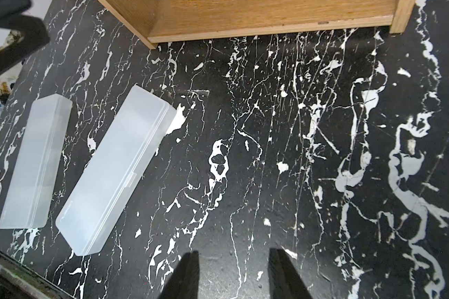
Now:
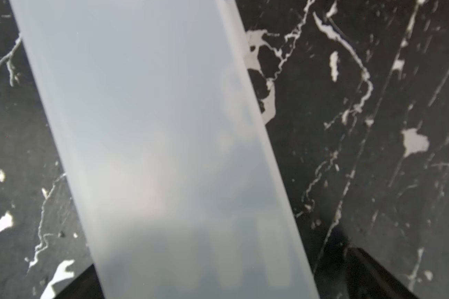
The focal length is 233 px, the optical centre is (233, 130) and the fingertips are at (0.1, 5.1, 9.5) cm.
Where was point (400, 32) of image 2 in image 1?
[268, 127]
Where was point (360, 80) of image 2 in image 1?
[257, 148]
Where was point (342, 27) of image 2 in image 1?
[247, 131]
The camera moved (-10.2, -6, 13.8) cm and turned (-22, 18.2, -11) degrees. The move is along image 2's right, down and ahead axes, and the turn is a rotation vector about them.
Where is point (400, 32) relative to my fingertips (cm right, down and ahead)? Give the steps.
Same point in image 1: (268, 127)
Lens distortion: small
Without the rotation = (268, 127) rotated by (22, -18.2, 11) degrees = (202, 32)
Parallax in x = 202 - 400 = -198 px
Pixels from centre = 202 - 233 = -31 px
Depth = (focal length × move right - pixels from centre × move ahead) / parallax = (233 × (-10.2) - (-31) × 13.8) / (-198) = (-2376.6 - (-427.8)) / (-198) = -1948.8 / (-198) = 9.8 cm
Right of the camera ≈ 7.1 cm
Down from the camera ≈ -3.9 cm
Offset = (right, down, depth) - fingertips = (7.1, -3.9, 9.8) - (0.1, 5.1, 9.5) = (7.0, -9.0, 0.3) cm
Would the fingertips close on that exact spot? no
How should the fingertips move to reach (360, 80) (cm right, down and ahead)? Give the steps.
Same point in image 1: (257, 148)
Lens distortion: small
Without the rotation = (257, 148) rotated by (22, -18.2, 11) degrees = (186, 52)
Parallax in x = 186 - 360 = -174 px
Pixels from centre = 186 - 233 = -47 px
Depth = (focal length × move right - pixels from centre × move ahead) / parallax = (233 × (-10.2) - (-47) × 13.8) / (-174) = (-2376.6 - (-648.6)) / (-174) = -1728 / (-174) = 9.9 cm
Right of the camera ≈ 5.5 cm
Down from the camera ≈ -2.0 cm
Offset = (right, down, depth) - fingertips = (5.5, -2.0, 9.9) - (0.1, 5.1, 9.5) = (5.4, -7.1, 0.4) cm
Would the fingertips close on that exact spot? no
